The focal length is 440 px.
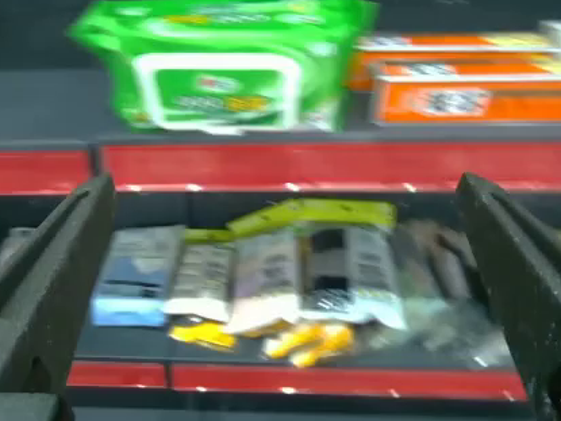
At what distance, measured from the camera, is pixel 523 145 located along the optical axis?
15.02 inches

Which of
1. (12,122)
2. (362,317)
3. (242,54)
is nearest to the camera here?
(242,54)

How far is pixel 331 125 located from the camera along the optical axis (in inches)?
15.01

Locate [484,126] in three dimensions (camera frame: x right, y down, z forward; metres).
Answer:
(0.172, -0.072, 0.392)

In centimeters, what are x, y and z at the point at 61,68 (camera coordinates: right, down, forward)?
(-25.7, -16.7, 50.1)

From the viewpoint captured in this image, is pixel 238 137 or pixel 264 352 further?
pixel 264 352

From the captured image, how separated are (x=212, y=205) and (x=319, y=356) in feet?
1.093

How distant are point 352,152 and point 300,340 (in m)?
0.373

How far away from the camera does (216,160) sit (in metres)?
0.384

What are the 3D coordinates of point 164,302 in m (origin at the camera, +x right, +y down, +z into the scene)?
(-0.190, 0.149, 0.711)

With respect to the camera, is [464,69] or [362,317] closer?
[464,69]

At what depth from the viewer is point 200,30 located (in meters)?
0.318

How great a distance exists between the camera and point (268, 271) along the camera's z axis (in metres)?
0.723

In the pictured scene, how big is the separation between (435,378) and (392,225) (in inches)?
9.86

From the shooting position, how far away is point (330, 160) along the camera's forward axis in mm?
384

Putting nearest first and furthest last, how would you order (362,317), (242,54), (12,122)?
(242,54) < (12,122) < (362,317)

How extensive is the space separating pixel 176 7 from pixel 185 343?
0.526 meters

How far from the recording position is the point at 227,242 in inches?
32.82

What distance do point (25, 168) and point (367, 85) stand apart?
0.324 meters

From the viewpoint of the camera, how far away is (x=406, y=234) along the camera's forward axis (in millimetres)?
789

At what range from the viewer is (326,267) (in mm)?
698

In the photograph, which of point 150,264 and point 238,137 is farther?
point 150,264

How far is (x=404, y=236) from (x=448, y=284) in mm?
109
